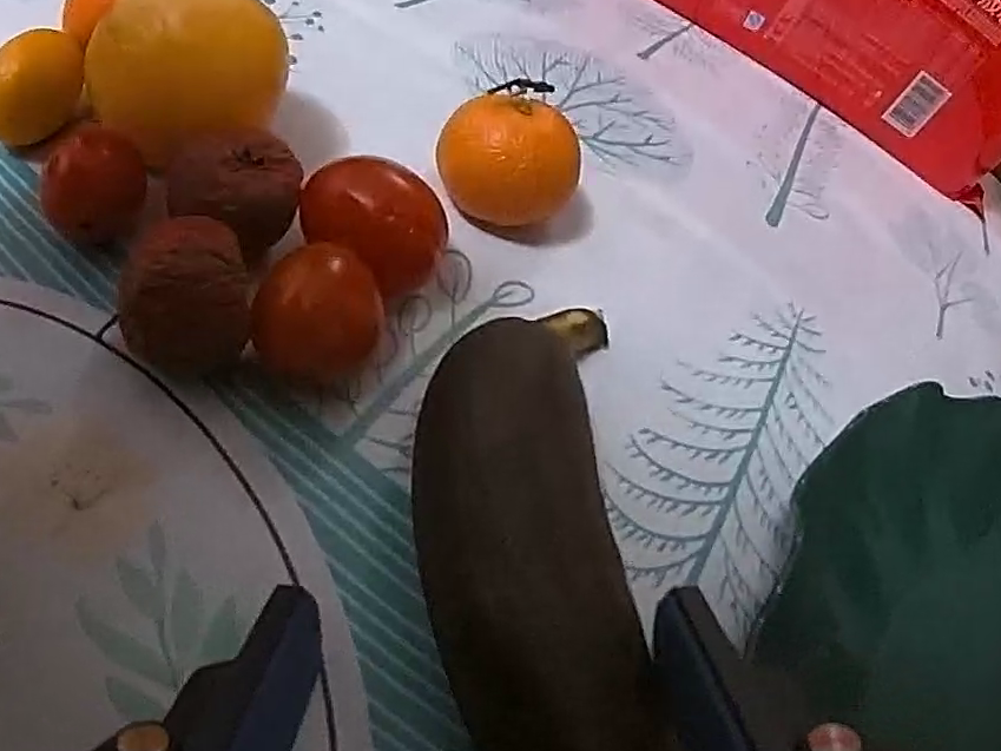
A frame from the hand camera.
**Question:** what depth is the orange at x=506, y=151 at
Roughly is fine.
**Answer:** 18 cm

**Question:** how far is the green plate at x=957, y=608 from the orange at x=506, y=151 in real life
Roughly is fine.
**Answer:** 18 cm

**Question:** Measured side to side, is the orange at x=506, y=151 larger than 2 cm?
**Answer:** yes

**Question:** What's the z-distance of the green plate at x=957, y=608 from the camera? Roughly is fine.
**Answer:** 17 cm

